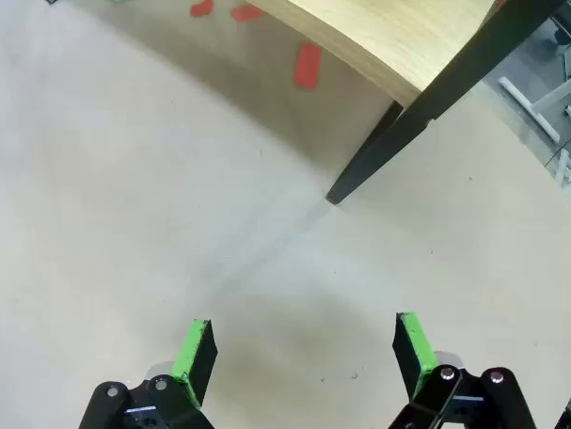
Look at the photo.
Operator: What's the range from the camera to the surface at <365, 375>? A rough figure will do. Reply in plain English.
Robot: 25 cm.
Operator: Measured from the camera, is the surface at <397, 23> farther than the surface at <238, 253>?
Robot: nope
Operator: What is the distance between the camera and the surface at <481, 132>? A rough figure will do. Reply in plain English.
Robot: 30 cm or so.
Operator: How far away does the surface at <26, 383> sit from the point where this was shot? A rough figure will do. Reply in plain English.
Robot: Somewhere near 21 cm.
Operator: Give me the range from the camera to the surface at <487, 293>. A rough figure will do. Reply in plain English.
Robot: Close to 27 cm.
